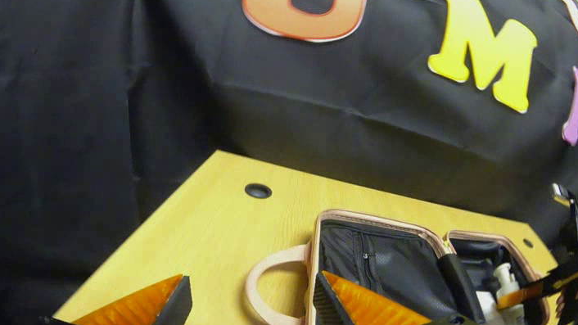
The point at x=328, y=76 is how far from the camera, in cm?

53.6 centimeters

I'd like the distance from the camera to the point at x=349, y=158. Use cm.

60.5 centimeters

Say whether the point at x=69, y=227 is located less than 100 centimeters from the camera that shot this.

yes

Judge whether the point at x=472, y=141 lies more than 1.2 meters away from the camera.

no

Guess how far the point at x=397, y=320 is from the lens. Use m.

0.085 meters

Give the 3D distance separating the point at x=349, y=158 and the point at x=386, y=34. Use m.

0.335 meters

